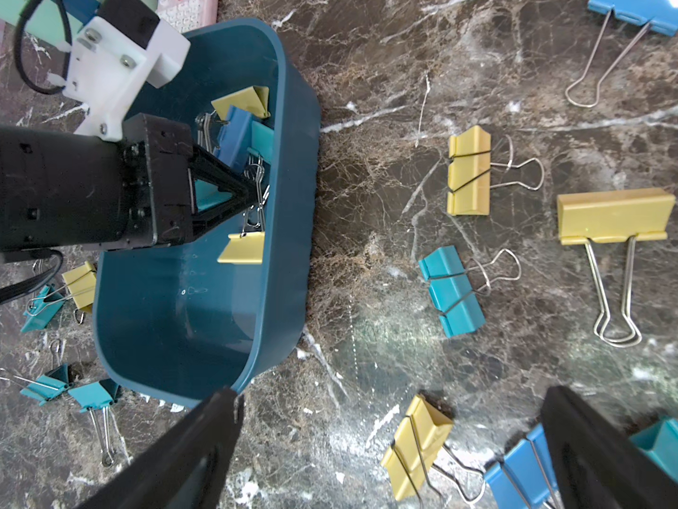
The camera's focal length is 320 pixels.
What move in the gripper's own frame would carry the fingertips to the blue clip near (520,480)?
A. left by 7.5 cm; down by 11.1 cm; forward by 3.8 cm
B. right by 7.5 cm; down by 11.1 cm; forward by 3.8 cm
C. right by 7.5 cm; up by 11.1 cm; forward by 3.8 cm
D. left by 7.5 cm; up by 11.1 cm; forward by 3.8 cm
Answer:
B
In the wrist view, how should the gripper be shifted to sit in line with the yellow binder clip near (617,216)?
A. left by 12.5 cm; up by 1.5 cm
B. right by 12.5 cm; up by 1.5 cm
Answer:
B
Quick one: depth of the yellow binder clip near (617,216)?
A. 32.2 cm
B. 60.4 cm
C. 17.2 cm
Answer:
C
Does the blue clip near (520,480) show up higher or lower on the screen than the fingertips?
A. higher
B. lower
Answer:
B
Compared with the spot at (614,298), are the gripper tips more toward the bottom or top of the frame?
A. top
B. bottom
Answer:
B
